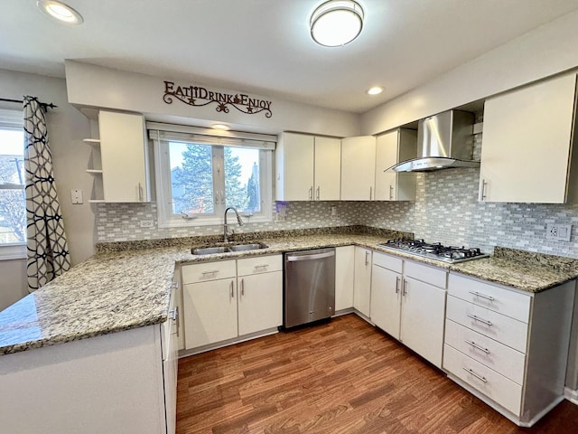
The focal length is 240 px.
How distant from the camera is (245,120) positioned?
231 cm

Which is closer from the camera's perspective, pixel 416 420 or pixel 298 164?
pixel 416 420

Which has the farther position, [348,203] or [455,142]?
[348,203]

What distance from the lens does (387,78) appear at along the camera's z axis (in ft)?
6.67

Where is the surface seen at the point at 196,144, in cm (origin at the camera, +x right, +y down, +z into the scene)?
(-97, -77, 250)

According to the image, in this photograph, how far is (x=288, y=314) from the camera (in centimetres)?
238

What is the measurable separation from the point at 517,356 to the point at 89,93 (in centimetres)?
336

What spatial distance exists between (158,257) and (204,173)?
102 centimetres

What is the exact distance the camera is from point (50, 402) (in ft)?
2.90

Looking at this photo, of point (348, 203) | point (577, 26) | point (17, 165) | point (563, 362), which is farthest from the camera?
point (348, 203)

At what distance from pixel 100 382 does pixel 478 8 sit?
8.26 ft

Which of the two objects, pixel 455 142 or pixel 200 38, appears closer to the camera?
pixel 200 38

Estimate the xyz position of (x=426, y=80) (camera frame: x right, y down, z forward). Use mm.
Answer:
(1196, -1188, 2066)

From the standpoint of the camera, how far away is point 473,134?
81.0 inches

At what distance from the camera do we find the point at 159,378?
1036mm

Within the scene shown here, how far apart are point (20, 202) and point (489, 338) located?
3.72 metres

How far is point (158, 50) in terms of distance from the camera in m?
1.63

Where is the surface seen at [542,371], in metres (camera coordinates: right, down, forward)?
(1.54, 0.94, 1.45)

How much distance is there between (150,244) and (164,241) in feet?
0.42

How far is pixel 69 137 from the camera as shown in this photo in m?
2.09

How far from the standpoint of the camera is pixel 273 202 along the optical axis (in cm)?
288

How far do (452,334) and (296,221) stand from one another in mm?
1859

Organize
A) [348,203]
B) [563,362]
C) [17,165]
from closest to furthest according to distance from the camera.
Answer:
[563,362], [17,165], [348,203]
